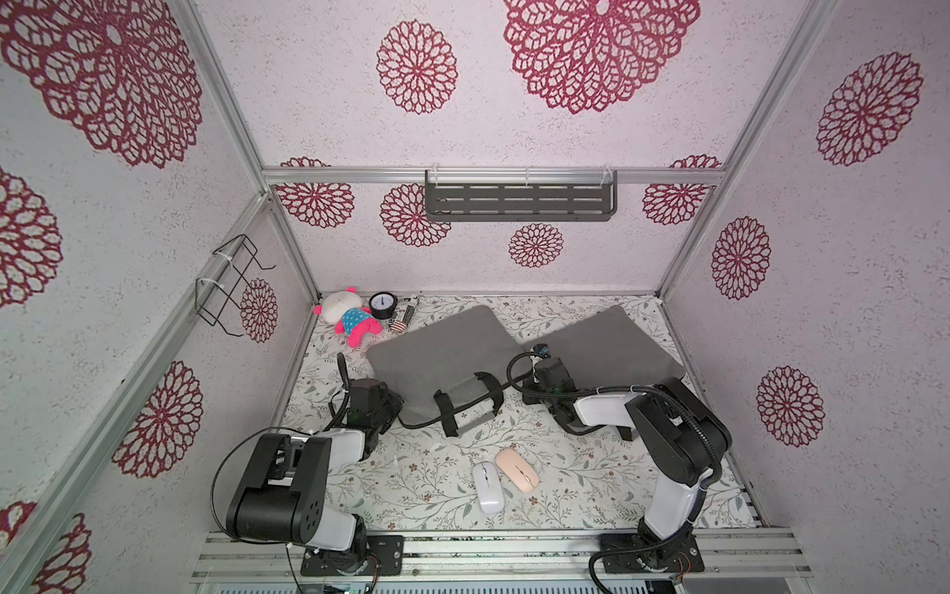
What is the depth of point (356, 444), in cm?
64.4
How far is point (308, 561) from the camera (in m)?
0.75
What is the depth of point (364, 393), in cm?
73.3
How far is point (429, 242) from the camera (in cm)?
113.3
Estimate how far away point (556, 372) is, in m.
0.79
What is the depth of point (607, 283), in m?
1.27
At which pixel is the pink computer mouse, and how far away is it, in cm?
(514, 467), 85.0 cm
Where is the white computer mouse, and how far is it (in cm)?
(488, 489), 82.5 cm
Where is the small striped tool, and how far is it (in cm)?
(403, 317), 113.0 cm
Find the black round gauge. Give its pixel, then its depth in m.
(383, 306), 1.169 m
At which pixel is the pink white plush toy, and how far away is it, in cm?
(347, 309), 110.7 cm
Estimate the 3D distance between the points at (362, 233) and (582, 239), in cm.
66.5
